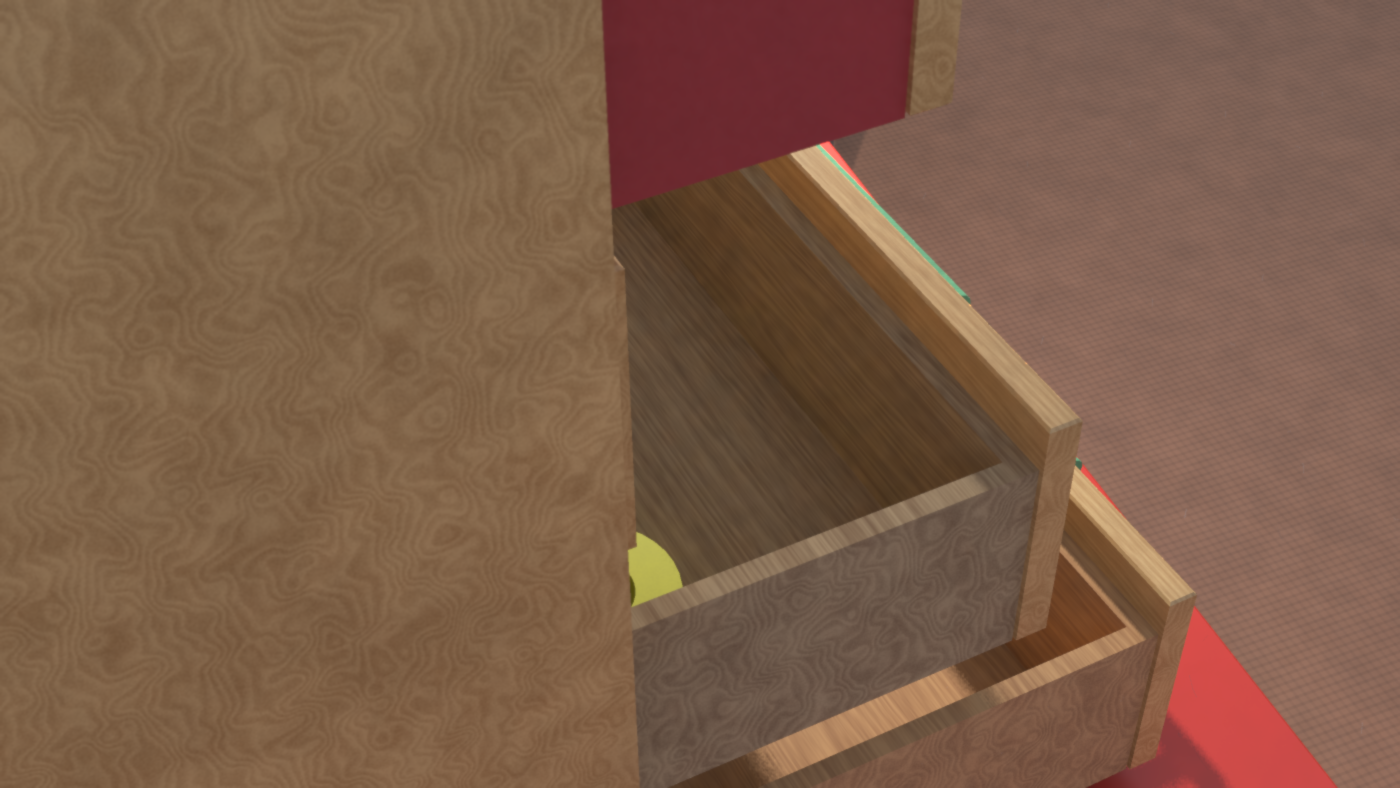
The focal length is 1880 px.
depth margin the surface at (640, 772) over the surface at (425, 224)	196 millimetres
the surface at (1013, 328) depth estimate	2199 millimetres
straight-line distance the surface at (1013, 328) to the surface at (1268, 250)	360 millimetres
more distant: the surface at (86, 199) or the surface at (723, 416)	the surface at (723, 416)
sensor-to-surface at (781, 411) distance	705 millimetres
